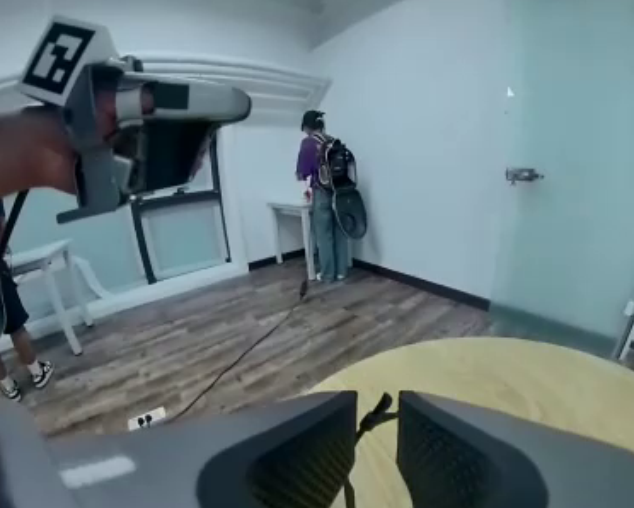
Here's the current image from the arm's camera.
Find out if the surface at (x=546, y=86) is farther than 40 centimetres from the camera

yes

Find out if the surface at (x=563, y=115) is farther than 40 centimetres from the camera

yes

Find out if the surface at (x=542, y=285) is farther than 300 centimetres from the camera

no

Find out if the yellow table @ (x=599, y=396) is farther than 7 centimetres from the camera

yes

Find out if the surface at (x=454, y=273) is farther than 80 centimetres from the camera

yes

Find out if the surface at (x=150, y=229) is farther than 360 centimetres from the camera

no

